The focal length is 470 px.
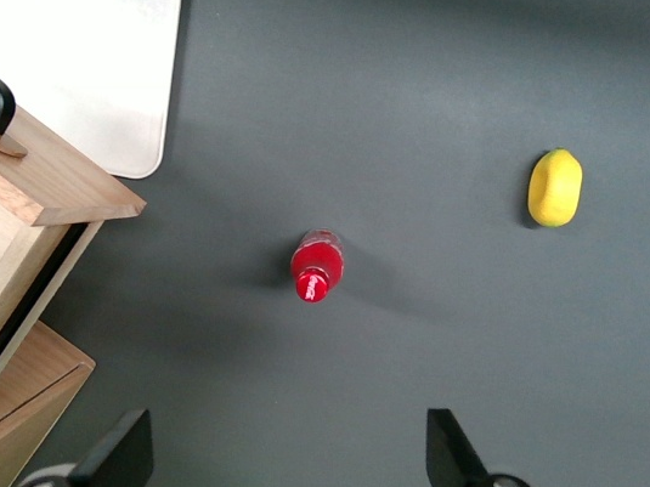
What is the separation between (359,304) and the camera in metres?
0.590

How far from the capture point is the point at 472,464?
0.348ft

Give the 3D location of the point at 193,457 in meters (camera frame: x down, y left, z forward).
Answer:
(0.299, 0.183, 0.636)

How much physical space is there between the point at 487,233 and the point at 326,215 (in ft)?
0.643

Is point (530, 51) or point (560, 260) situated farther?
point (560, 260)

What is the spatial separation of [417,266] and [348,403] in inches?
8.05

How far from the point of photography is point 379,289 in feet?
1.922

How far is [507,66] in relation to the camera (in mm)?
538

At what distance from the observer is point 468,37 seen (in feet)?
1.752

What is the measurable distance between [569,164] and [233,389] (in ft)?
1.598

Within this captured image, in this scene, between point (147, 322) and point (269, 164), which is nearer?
point (269, 164)

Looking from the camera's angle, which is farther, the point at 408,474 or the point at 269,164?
the point at 408,474

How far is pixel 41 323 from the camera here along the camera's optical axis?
607 millimetres

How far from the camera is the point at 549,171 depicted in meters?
0.515

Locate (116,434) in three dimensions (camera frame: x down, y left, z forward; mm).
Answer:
(52, 56, 123)

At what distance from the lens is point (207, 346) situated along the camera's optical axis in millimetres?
607

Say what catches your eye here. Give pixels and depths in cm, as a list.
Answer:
- handle (0, 96): 30.0 cm

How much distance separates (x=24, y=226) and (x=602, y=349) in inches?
24.88
